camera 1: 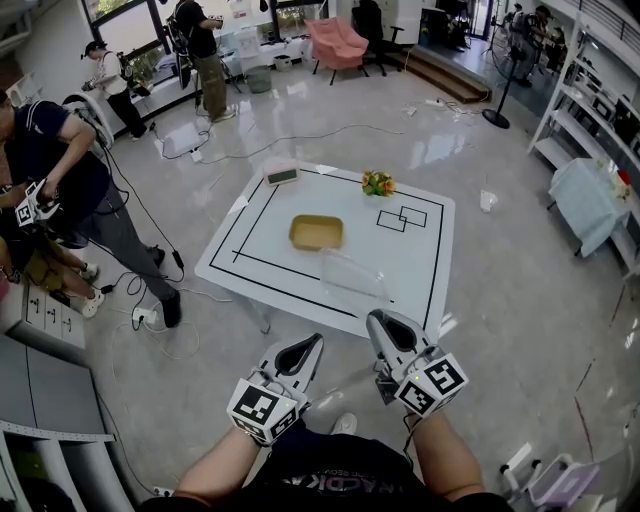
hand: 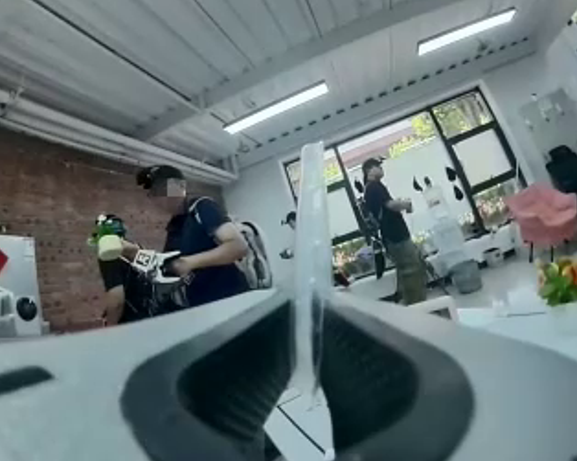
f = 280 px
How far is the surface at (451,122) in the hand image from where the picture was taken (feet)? 11.3 ft.
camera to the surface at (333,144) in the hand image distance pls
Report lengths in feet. 13.0 ft.
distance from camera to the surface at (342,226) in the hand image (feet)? 13.3 ft.
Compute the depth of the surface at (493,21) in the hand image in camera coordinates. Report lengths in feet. 5.8 ft.
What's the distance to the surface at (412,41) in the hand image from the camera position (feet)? 7.9 ft.
